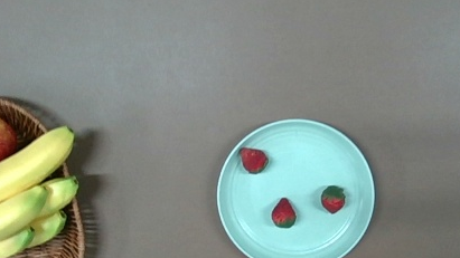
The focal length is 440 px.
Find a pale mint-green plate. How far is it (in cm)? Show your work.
Position in the image: (312, 156)
Endpoints: (217, 196), (374, 196)
Size in pixels = 374 - 217 = 157 px
Actual size: about 19.9 cm
Distance from the camera = focal length * actual size / size in pixels = 440 * 19.9 / 157 = 55.8 cm
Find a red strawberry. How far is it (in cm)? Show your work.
Position in the image: (282, 215)
Endpoints: (284, 198), (284, 227)
Size in pixels = 227 - 198 = 29 px
Actual size: about 3.8 cm
Distance from the camera = focal length * actual size / size in pixels = 440 * 3.8 / 29 = 57.7 cm
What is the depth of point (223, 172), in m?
0.540
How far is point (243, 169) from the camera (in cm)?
56.2
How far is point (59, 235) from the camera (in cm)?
58.1
